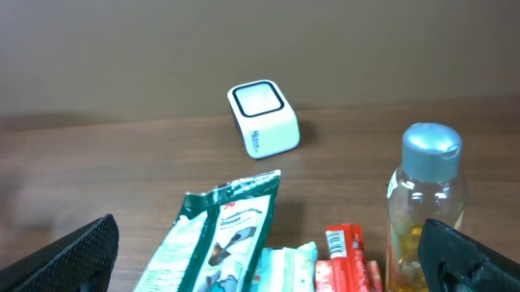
If the gripper were to line up with the small barcode @ (334, 235), would it shift left or right? right
how much do i slide the jaws over and up or down so they're lined up on the packet @ (204, 260)
(Unit: inches) Round it. Count left and down as positive. [2, 7]
Is the gripper going to be short of the packet @ (204, 260) even after moving 4.1 inches in the direction it points? yes
what's the forward distance to the small barcode @ (334, 235) from the fingertips along the gripper's pointing direction
(Unit: inches) Round it. 6
